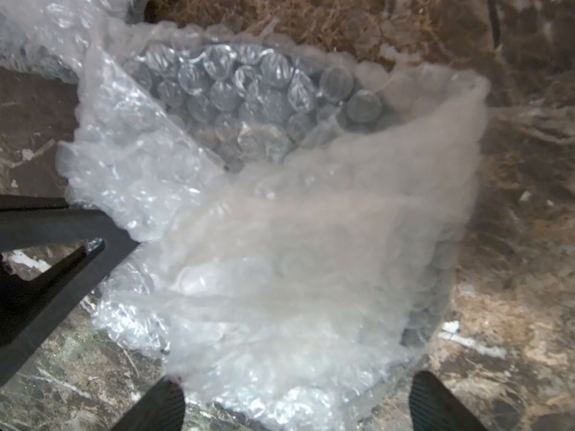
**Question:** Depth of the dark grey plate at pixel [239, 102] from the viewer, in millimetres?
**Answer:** 98 millimetres

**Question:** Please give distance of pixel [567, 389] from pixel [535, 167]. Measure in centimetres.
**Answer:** 8.8 centimetres

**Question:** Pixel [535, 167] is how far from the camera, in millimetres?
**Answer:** 109 millimetres

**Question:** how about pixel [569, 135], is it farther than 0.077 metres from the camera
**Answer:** yes

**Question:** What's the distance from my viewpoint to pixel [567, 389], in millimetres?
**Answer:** 122 millimetres

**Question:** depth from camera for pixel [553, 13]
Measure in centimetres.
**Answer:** 9.9 centimetres

